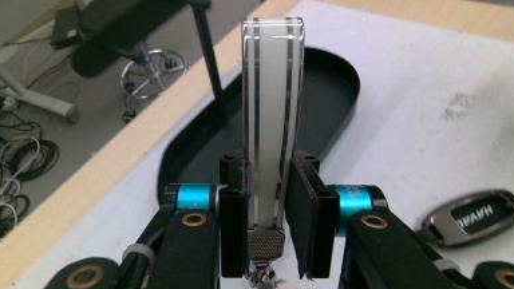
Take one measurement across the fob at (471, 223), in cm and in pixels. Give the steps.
Real size: about 3.9 cm
Endpoints: (461, 197), (477, 239)
Size in the image = sqrt((477 - 461)^2 + (239 - 197)^2) = 45 px
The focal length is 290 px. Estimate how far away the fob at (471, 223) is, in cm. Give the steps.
Distance = focal length * real size / size in the image = 290 * 3.9 / 45 = 25.1 cm
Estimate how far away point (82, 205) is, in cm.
36.5
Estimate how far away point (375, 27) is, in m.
0.445
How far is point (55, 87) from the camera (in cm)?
157.1
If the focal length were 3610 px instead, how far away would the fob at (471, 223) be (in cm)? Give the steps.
Distance = focal length * real size / size in the image = 3610 * 3.9 / 45 = 312.9 cm
